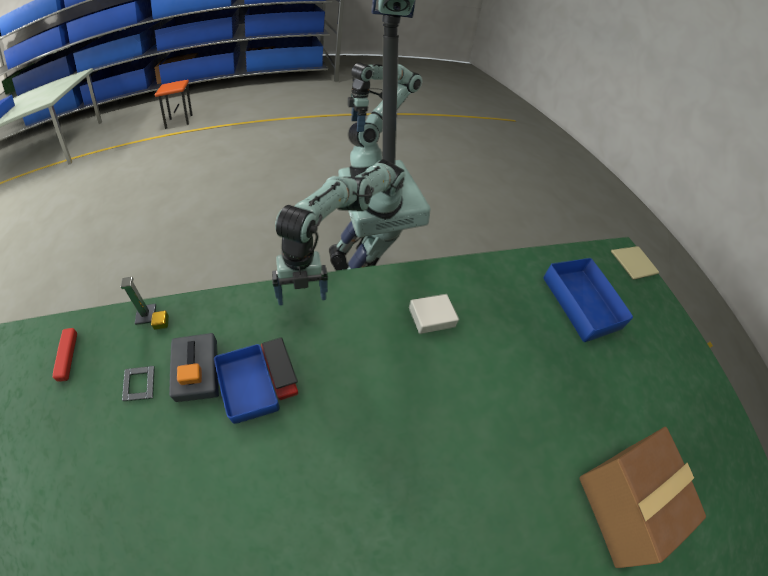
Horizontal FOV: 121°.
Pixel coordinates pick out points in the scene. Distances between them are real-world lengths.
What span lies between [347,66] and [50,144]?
4.888 metres

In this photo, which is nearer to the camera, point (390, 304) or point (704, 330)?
point (390, 304)

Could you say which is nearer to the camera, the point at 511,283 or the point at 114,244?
the point at 511,283

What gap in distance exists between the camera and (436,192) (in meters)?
3.036

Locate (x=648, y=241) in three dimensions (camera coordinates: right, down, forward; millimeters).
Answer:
(2772, -487, 3097)

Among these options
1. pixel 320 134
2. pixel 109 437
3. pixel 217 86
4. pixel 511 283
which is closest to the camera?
pixel 109 437

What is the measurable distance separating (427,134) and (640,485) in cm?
386.2

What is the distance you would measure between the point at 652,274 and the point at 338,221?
207.1 cm

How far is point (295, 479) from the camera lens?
0.742 meters

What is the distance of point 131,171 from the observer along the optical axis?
2.883 metres

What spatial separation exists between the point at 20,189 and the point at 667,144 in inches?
298.67

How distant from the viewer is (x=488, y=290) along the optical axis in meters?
1.193

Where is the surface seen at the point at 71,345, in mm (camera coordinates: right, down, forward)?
(-963, 177, 821)

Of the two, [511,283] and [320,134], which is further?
[320,134]

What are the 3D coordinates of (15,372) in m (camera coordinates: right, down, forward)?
(-1.211, 0.278, 0.732)

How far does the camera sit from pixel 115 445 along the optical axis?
0.699m

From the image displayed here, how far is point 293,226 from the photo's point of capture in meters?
0.661

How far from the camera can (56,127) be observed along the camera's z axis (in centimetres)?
256.7

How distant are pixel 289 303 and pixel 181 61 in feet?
16.376

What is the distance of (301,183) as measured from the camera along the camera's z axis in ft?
9.558

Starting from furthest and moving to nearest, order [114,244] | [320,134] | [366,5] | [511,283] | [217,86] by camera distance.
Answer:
[366,5], [217,86], [320,134], [114,244], [511,283]

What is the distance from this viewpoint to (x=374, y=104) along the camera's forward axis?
13.928 ft

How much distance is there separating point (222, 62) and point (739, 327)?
716.3cm
